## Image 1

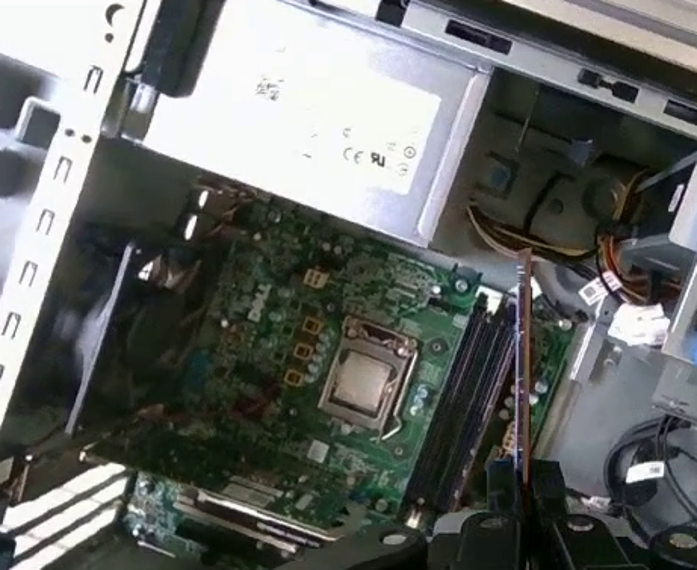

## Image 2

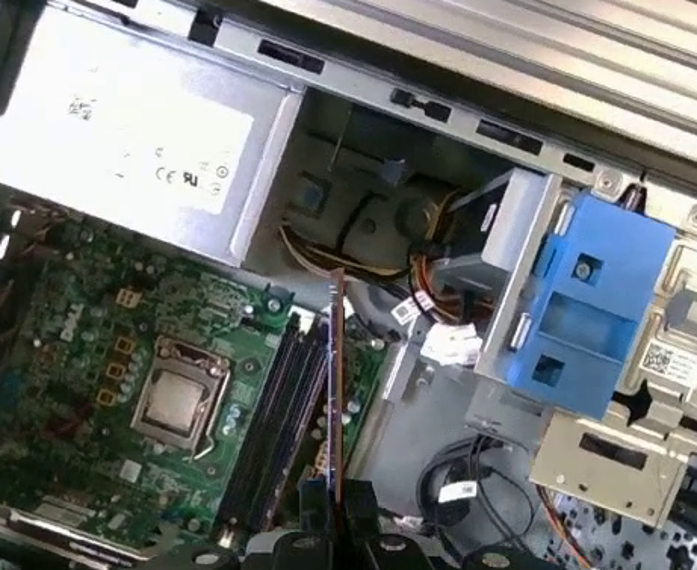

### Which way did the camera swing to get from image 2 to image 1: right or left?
left

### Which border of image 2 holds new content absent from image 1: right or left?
right

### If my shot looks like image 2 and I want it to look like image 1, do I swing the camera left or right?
left

